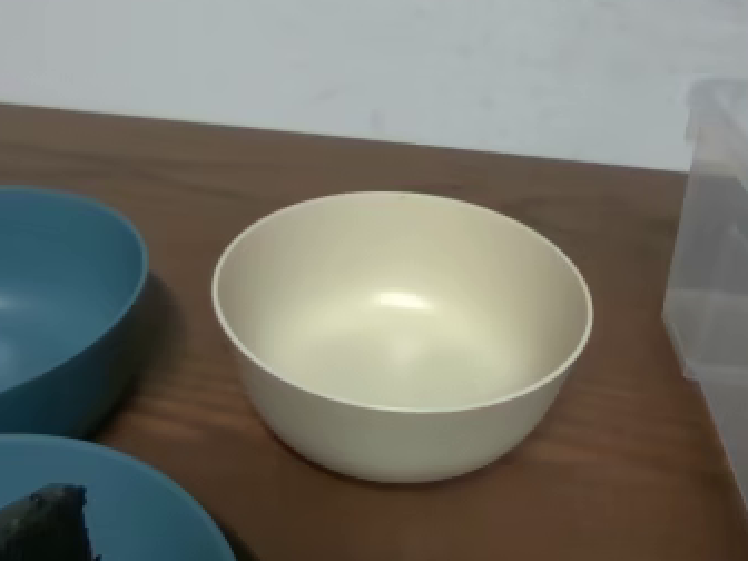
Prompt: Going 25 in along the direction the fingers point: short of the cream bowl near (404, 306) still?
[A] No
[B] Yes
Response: A

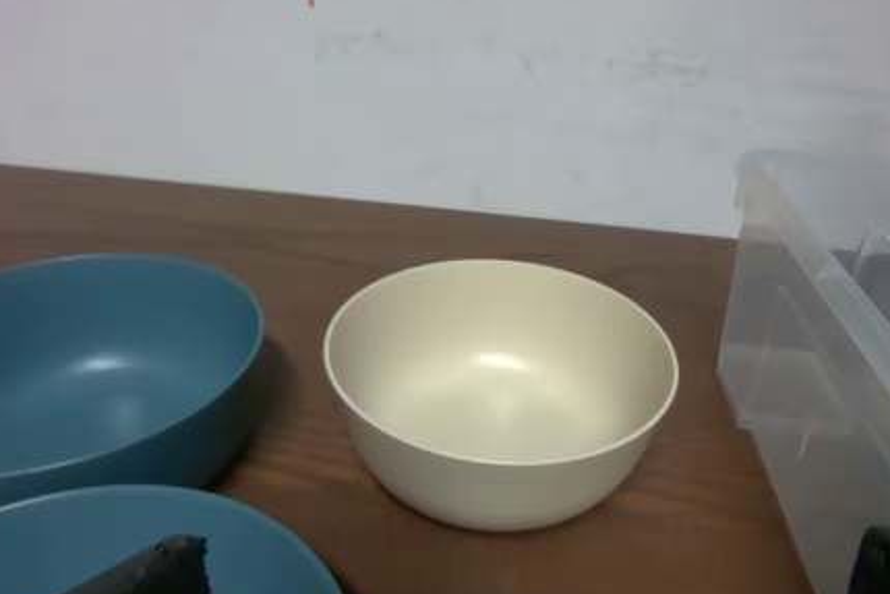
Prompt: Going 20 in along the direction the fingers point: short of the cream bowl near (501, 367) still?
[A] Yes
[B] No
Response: B

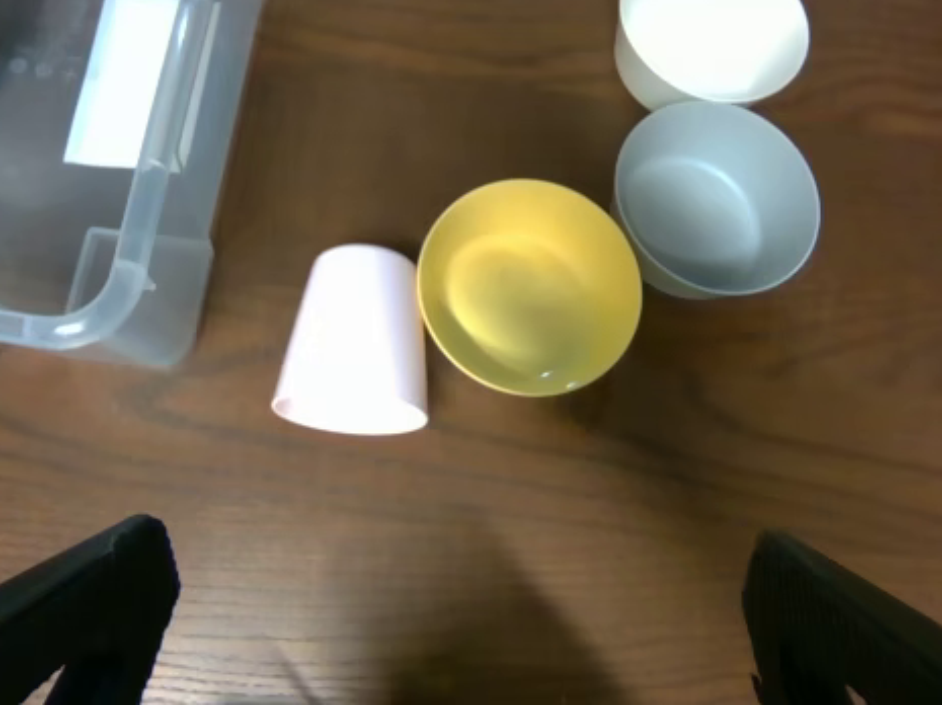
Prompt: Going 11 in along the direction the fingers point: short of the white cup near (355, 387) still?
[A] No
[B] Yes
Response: A

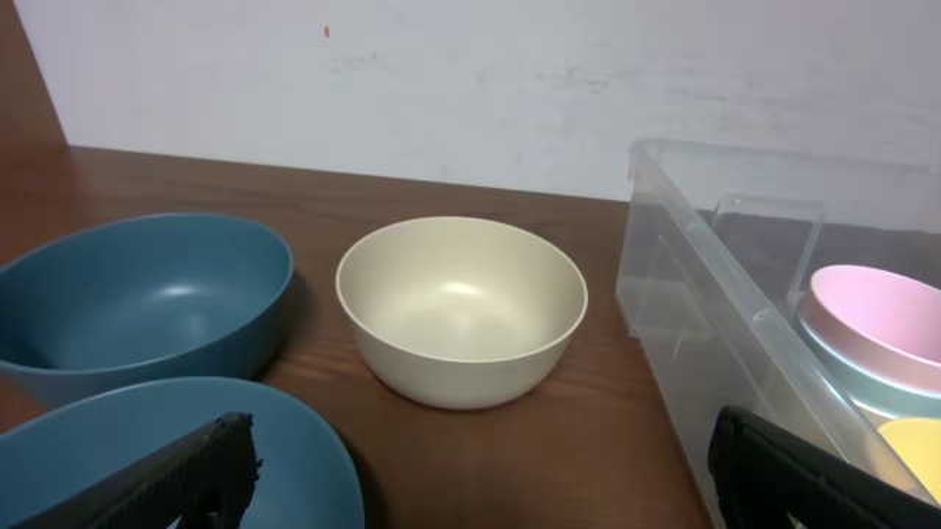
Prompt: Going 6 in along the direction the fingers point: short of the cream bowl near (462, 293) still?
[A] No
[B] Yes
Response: B

